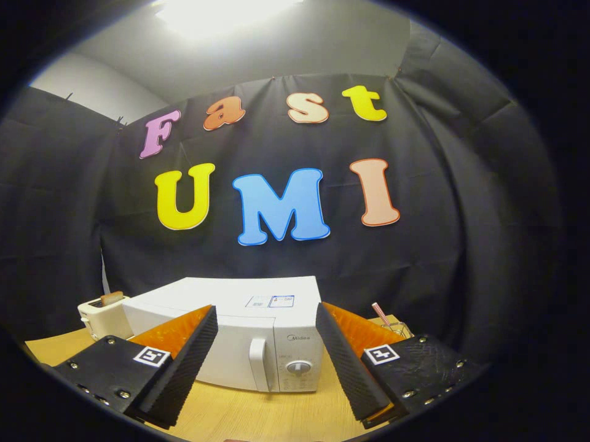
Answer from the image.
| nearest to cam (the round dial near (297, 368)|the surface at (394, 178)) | The round dial near (297, 368) |
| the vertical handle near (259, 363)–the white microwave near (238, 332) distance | 67 mm |
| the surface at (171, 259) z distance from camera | 729 mm |
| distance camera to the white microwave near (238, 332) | 249 mm |
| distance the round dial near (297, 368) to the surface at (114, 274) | 1094 mm |
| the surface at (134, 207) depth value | 763 mm |
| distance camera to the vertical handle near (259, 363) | 222 mm |
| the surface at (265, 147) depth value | 762 mm |
